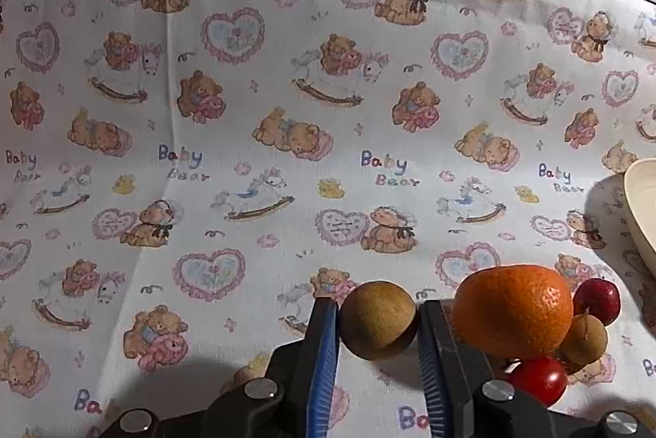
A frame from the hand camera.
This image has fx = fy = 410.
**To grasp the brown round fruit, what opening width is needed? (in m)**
The brown round fruit: about 0.022 meters.

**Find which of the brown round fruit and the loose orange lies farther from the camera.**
It would be the loose orange.

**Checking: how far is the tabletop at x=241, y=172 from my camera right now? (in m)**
Looks like 0.251 meters.

